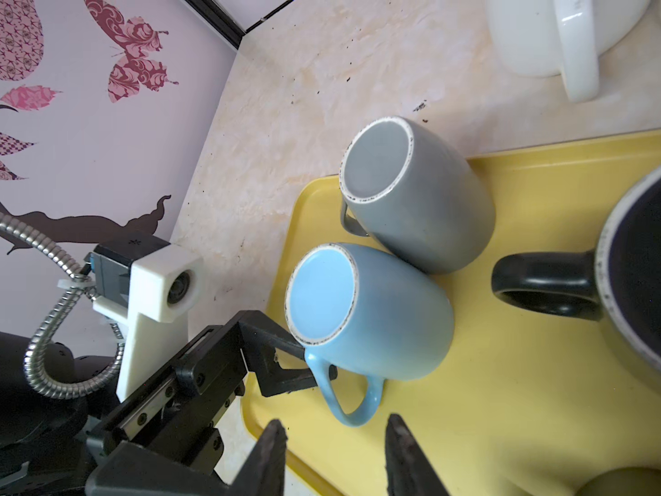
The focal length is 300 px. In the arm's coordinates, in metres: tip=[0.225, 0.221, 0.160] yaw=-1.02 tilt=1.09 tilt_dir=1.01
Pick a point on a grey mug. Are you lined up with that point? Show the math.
Grey mug: pixel (414, 198)
Where the gripper would land if it went straight down: (481, 430)
Offset right in the image ≈ 0.012 m (measured parallel to the ground, though from here the point appears left of the landing spot)
Offset up in the image ≈ 0.110 m
Image right, in the arm's axes = (cos(yaw), sin(yaw)) = (cos(-1.02), sin(-1.02)) = (0.523, -0.852)
Image up, in the arm's axes = (-sin(yaw), cos(yaw)) = (0.852, 0.523)
Move = offset right × image right + offset up × image up = 0.012 × (0.523, -0.852) + 0.110 × (0.852, 0.523) = (0.100, 0.047) m
Target = tip + move = (0.225, 0.221) + (0.100, 0.047) = (0.325, 0.268) m
Length of the move = √(0.100² + 0.047²) = 0.110 m
Lined up (within 0.02 m)? 0.110 ≥ 0.02, so no
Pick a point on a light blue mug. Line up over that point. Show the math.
Light blue mug: pixel (362, 311)
Where the gripper would land if it went straight down: (481, 430)
Offset right in the image ≈ -0.022 m
Offset up in the image ≈ 0.054 m
Image right, in the arm's axes = (cos(yaw), sin(yaw)) = (cos(-1.02), sin(-1.02)) = (0.523, -0.852)
Image up, in the arm's axes = (-sin(yaw), cos(yaw)) = (0.852, 0.523)
Move = offset right × image right + offset up × image up = -0.022 × (0.523, -0.852) + 0.054 × (0.852, 0.523) = (0.035, 0.047) m
Target = tip + move = (0.225, 0.221) + (0.035, 0.047) = (0.260, 0.268) m
Length of the move = √(0.035² + 0.047²) = 0.059 m
Lined up to begin with (within 0.02 m)? 0.059 ≥ 0.02, so no
